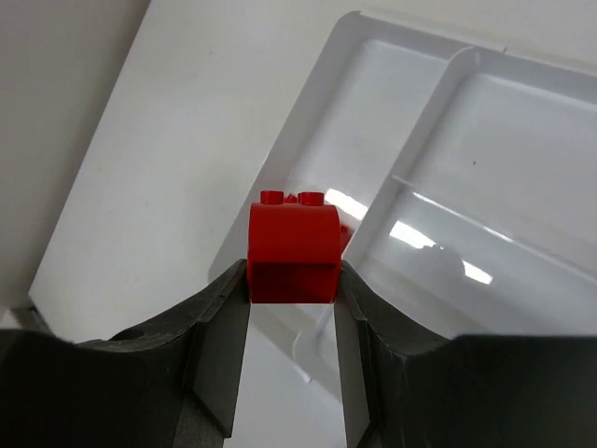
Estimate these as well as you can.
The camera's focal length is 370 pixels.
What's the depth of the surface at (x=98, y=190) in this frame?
about 0.512 m

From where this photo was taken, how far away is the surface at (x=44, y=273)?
about 0.560 m

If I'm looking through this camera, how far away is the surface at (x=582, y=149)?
about 0.236 m

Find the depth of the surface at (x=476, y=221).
about 0.262 m

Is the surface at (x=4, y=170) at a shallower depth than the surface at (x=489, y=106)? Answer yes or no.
no

